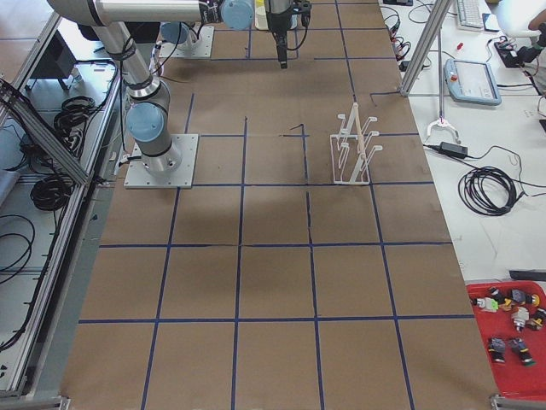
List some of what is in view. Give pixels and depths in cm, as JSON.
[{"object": "aluminium frame post", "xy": [437, 20], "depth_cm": 110.0}, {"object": "green handled reacher grabber", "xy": [441, 121], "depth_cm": 140.4}, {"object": "white keyboard", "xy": [471, 19], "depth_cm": 176.1}, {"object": "coiled black cable", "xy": [487, 190], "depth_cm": 124.4}, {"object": "white wire cup rack", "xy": [347, 168], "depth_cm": 120.2}, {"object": "black power adapter", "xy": [446, 148], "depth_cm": 133.7}]
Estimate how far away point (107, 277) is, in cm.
101.4
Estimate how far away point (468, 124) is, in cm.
142.0
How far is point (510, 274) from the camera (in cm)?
106.8
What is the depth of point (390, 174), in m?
1.199
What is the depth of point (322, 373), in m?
0.873
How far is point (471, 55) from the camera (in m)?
1.660
